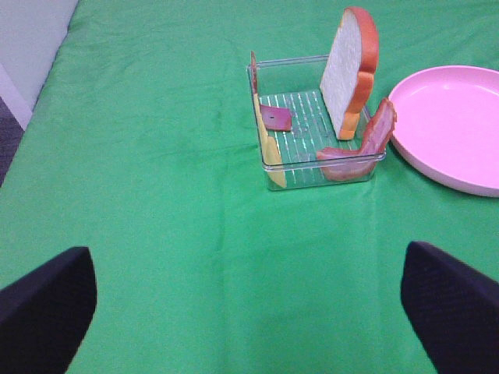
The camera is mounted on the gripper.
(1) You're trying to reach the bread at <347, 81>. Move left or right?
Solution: right
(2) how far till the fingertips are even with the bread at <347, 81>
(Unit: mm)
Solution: 351 millimetres
